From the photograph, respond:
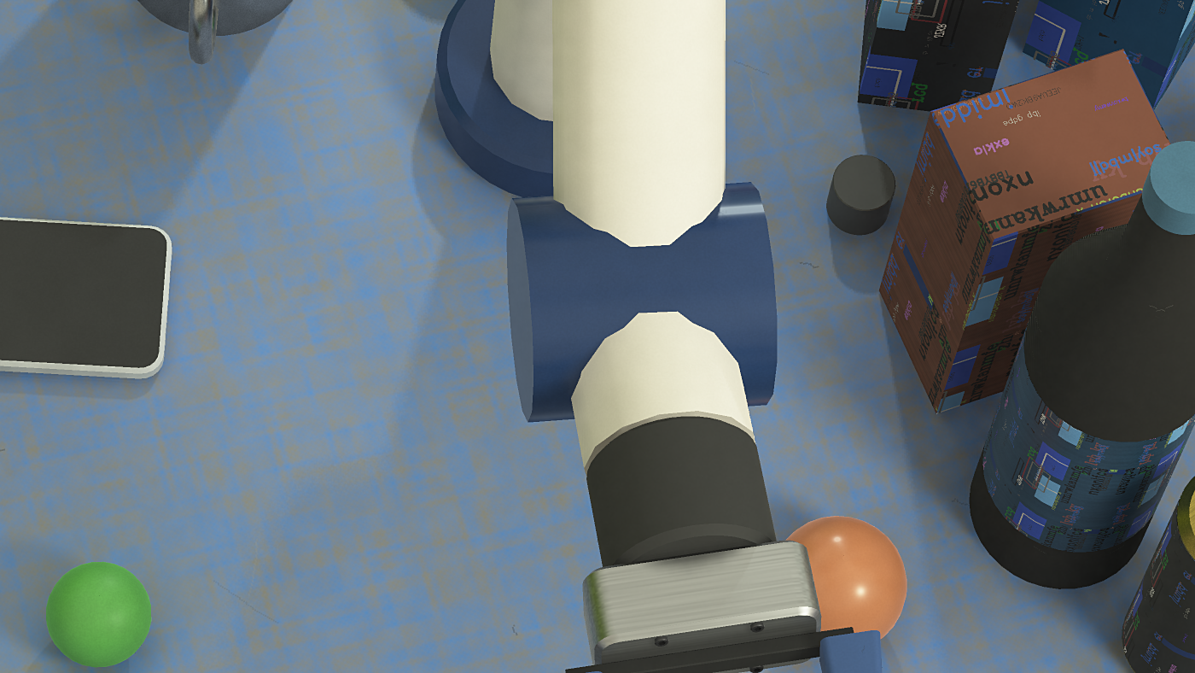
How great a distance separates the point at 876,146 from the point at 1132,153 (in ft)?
0.664

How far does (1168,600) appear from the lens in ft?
6.171

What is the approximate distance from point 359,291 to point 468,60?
0.362 ft

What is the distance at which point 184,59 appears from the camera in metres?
2.048

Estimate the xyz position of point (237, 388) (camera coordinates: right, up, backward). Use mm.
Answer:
(-152, -22, -1982)

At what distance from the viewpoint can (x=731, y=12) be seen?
207.8 centimetres

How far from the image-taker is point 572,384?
5.608 ft

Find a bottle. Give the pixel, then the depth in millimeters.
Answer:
(1097, 395), 1805 millimeters

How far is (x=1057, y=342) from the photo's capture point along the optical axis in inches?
71.09

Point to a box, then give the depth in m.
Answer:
[1010, 213], 1.859 m

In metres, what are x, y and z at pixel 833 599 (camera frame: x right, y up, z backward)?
(0.096, -0.107, -1.905)

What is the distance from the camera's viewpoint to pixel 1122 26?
79.45 inches

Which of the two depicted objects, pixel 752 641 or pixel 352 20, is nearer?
pixel 752 641

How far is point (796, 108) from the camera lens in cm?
206.0

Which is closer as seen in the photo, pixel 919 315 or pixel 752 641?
pixel 752 641

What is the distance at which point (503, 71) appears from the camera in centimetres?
200.0

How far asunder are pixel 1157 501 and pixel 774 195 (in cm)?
23.1

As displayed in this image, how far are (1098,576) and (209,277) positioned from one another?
0.397 m

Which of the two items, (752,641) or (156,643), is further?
(156,643)
